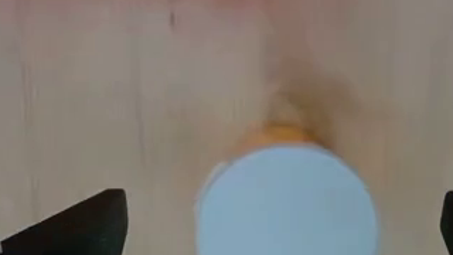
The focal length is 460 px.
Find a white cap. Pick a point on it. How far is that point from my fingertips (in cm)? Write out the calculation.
Where the fingertips would meet: pixel (268, 210), depth: about 11.0 cm
White cap: pixel (286, 213), depth: about 11.3 cm
Ahead = object depth - fingertip depth = 11.3 - 11.0 = 0.3 cm
Right of the fingertips: about 0.5 cm
Down from the fingertips: about 0.1 cm
Straight-line distance = sqrt(ahead^2 + right^2 + down^2) = sqrt(0.3^2 + 0.5^2 + 0.1^2) = 0.6 cm
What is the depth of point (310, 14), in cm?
17.4
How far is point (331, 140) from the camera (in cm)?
17.9
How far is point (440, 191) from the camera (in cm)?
17.8
